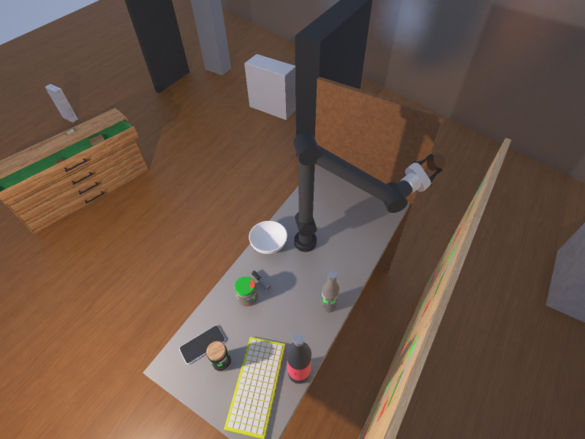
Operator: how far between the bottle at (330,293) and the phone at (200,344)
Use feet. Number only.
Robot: 1.6
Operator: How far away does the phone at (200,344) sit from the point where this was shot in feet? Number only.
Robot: 4.4
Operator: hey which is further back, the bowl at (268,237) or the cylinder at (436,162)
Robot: bowl
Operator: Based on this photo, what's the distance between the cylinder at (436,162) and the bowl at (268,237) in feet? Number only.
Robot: 2.4
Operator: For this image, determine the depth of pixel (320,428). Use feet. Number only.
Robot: 5.7
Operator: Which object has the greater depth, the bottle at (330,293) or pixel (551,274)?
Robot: pixel (551,274)
